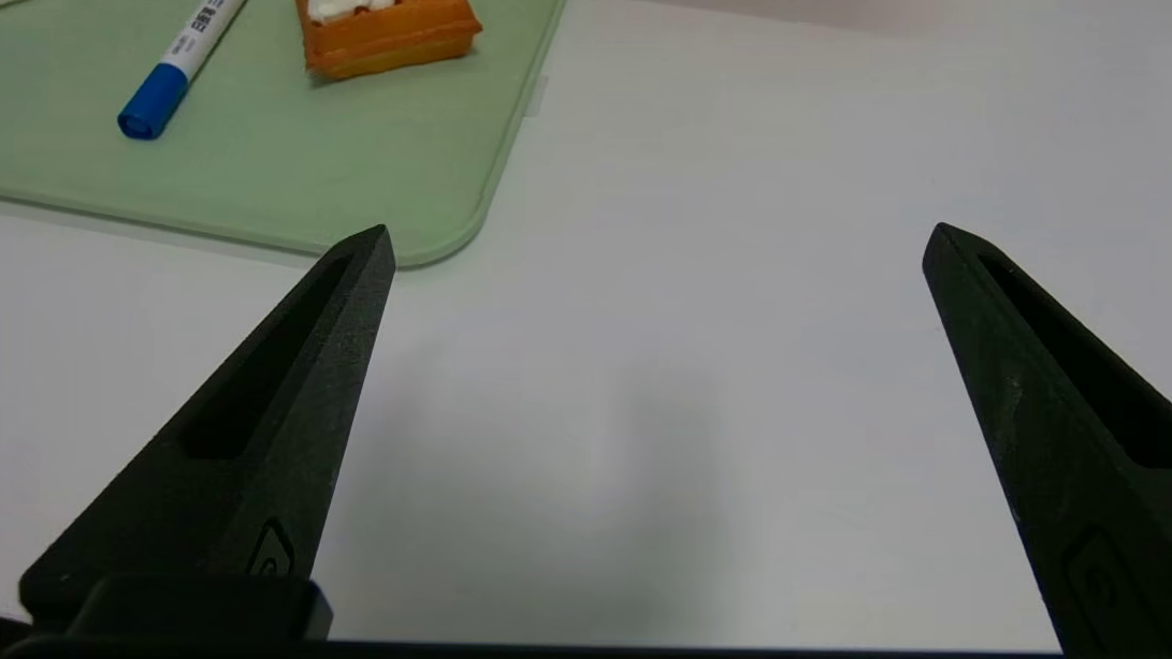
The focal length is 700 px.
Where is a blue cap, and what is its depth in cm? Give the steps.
Position in the image: (148, 110)
Edge pixels: (130, 137), (180, 69)
Apparent size = √((180 − 130)² + (137 − 69)²) = 84 px
True size ≈ 4.0 cm
Depth = focal length × true size / apparent size = 700 × 4.0 / 84 = 33.3 cm
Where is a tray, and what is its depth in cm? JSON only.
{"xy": [292, 161], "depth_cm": 32.0}
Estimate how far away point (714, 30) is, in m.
0.397
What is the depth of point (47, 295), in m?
0.274
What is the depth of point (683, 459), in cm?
24.6
